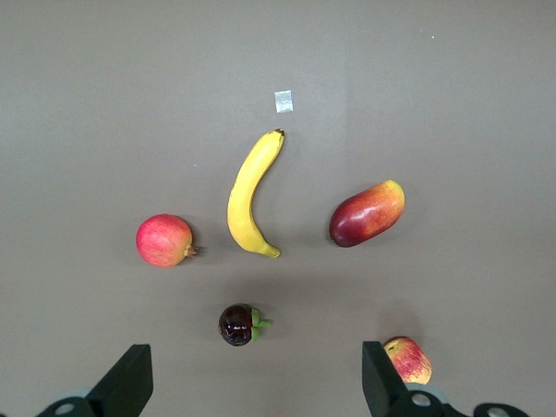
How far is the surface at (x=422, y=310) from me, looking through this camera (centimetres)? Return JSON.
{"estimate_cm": 56.2}
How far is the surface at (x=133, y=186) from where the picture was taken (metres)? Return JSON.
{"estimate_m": 0.553}
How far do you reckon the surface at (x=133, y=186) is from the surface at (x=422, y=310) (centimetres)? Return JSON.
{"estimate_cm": 49.3}
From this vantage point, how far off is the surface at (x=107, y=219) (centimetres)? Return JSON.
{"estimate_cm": 56.2}
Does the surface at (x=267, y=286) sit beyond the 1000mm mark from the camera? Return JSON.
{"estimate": false}
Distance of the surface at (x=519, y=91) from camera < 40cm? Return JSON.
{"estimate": false}
